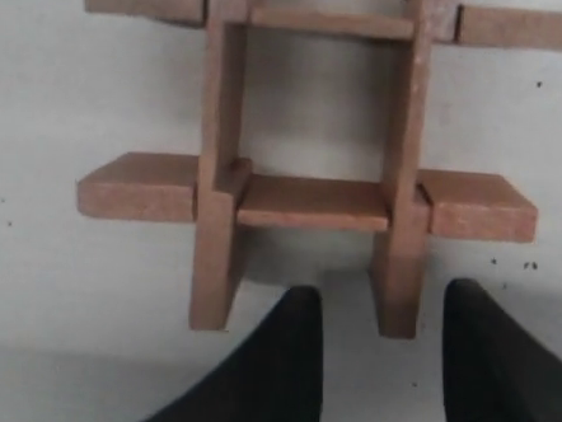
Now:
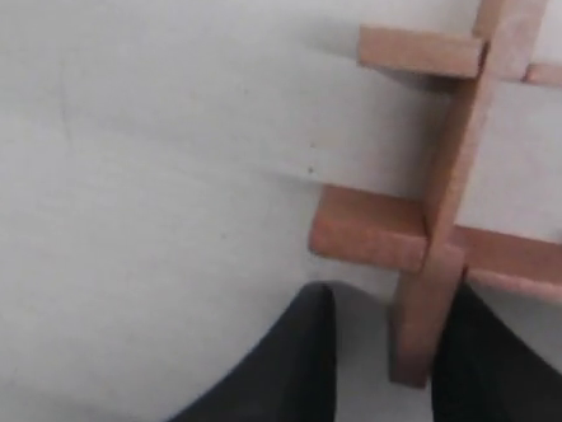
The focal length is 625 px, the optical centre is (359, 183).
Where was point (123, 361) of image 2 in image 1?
out of view
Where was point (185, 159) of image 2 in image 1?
out of view
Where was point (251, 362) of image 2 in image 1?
on the gripper
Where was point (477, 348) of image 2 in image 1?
on the gripper
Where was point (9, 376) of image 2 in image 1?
out of view
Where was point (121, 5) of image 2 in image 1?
out of view
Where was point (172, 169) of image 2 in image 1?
out of view
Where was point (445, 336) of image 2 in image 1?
on the gripper
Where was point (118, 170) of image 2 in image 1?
out of view
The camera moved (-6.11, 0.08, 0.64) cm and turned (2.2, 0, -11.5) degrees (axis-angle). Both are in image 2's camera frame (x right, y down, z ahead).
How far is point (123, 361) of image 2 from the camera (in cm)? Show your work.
Same point in image 1: out of view, so can't triangulate
Depth by eye: about 12.7 cm
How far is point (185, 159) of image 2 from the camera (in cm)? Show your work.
Same point in image 1: out of view, so can't triangulate
Depth by eye: about 11.8 cm
